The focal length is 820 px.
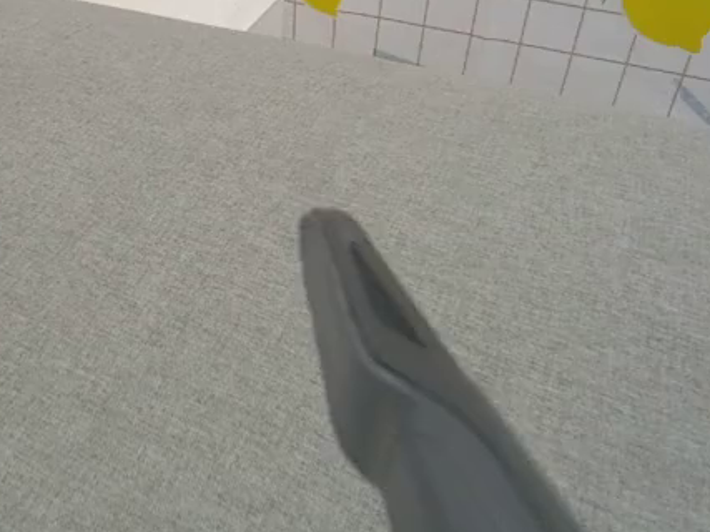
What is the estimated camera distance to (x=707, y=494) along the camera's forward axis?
9.56 inches

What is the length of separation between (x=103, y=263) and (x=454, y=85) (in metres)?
0.202

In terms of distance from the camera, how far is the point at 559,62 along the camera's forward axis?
2.995ft

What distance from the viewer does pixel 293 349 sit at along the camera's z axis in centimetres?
25.9

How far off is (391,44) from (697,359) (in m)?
0.729

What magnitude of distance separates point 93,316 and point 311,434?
0.077 meters

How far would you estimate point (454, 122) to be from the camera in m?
0.373

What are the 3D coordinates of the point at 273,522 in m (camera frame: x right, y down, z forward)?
(-0.021, 0.064, 0.218)

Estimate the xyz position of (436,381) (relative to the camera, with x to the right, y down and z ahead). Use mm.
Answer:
(7, 11, 87)

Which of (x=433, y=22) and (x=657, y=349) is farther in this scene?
(x=433, y=22)

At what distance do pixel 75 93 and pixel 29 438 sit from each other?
0.187 metres

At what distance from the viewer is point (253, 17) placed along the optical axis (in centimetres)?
90.0

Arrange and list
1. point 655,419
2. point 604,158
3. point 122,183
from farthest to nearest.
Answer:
point 604,158
point 122,183
point 655,419

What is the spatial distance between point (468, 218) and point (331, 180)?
1.96 inches

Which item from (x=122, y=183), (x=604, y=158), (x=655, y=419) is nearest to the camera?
(x=655, y=419)

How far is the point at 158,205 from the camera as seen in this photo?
30.0 cm

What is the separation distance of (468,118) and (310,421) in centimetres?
18.4

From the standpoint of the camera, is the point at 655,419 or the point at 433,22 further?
the point at 433,22

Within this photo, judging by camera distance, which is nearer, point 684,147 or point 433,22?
point 684,147

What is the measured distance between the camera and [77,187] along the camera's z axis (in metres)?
0.303

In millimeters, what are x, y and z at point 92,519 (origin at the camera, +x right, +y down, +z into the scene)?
(-66, 66, 211)

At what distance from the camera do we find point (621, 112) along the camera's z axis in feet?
1.297

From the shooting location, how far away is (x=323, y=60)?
409 millimetres
